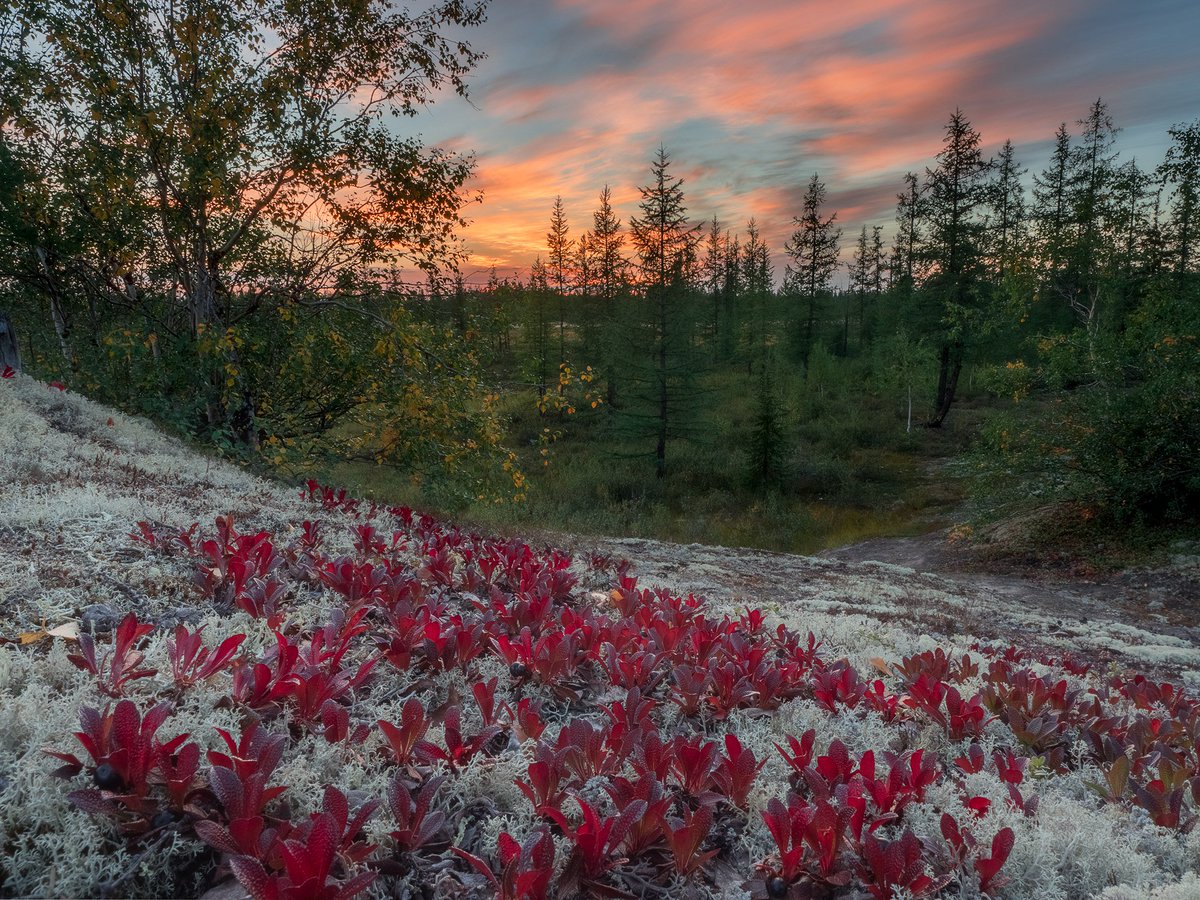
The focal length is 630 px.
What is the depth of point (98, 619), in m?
2.385
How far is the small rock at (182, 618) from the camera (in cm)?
264.1
